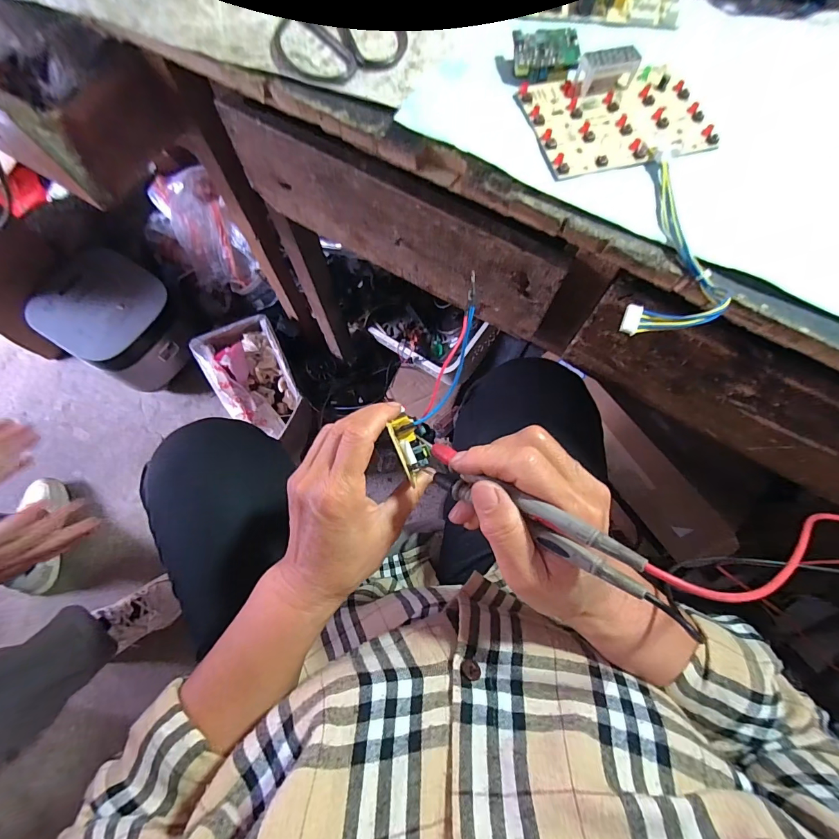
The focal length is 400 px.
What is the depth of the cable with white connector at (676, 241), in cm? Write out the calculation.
Edge pixels: (662, 160), (633, 336)
True size: about 11.4 cm
Size in the image = sqrt((662 - 633)^2 + (336 - 160)^2) = 178 px
Depth = focal length * true size / size in the image = 400 * 11.4 / 178 = 25.6 cm
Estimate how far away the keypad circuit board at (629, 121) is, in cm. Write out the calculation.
Edge pixels: (529, 125), (691, 91)
True size: about 11.8 cm
Size in the image = sqrt((691 - 529)^2 + (125 - 91)^2) = 166 px
Depth = focal length * true size / size in the image = 400 * 11.8 / 166 = 28.4 cm
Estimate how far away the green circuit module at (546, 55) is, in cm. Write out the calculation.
Edge pixels: (513, 54), (580, 54)
True size: about 5.1 cm
Size in the image = 580 - 513 = 67 px
Depth = focal length * true size / size in the image = 400 * 5.1 / 67 = 30.4 cm
